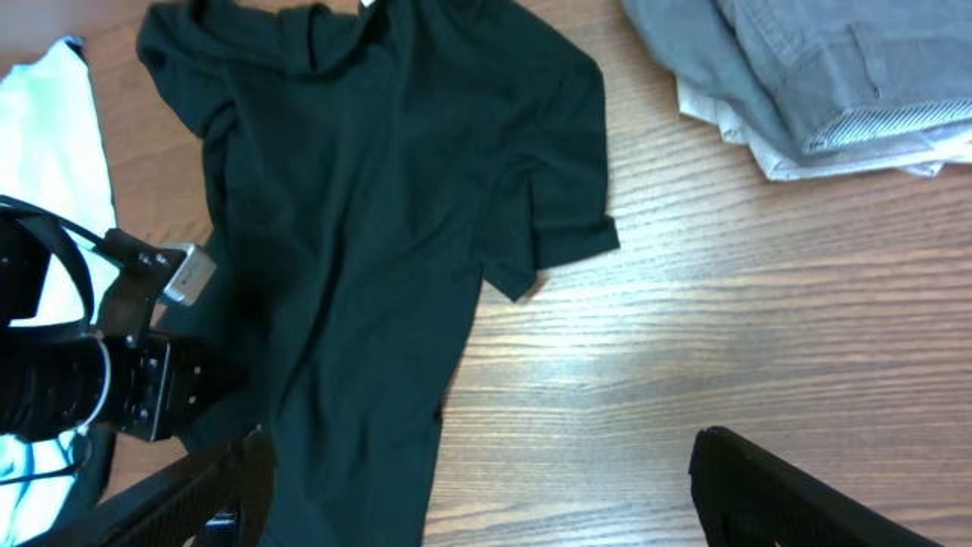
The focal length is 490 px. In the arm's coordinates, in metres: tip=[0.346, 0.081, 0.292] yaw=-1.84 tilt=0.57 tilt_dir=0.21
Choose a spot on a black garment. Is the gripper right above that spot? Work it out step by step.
Black garment: pixel (400, 122)
Where the gripper would land: (594, 342)
Gap right in the picture ≈ -0.164 m
Gap up in the picture ≈ 0.189 m
Picture right, in the arm's axes = (cos(yaw), sin(yaw)) = (cos(-1.84), sin(-1.84)) = (-0.266, -0.964)
Picture up, in the arm's axes = (-sin(yaw), cos(yaw)) = (0.964, -0.266)
Move = gap right × picture right + gap up × picture up = -0.164 × (-0.266, -0.964) + 0.189 × (0.964, -0.266) = (0.226, 0.108) m
Goal = tip + move = (0.346, 0.081) + (0.226, 0.108) = (0.572, 0.189) m
Length of the move = √(0.226² + 0.108²) = 0.250 m
Lined up (within 0.02 m)? 0.250 ≥ 0.02, so no
